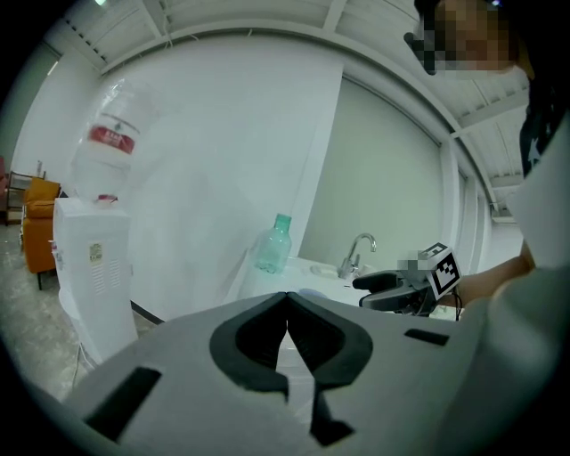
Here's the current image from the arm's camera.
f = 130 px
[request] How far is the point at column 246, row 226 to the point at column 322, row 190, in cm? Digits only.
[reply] 52.9
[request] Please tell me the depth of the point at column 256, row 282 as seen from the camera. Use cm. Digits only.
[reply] 40.7
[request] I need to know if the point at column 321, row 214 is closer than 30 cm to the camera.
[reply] no
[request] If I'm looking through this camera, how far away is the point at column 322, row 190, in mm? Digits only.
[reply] 835
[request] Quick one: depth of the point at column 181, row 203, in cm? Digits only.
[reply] 62.2
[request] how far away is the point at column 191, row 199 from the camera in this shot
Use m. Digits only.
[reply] 0.627
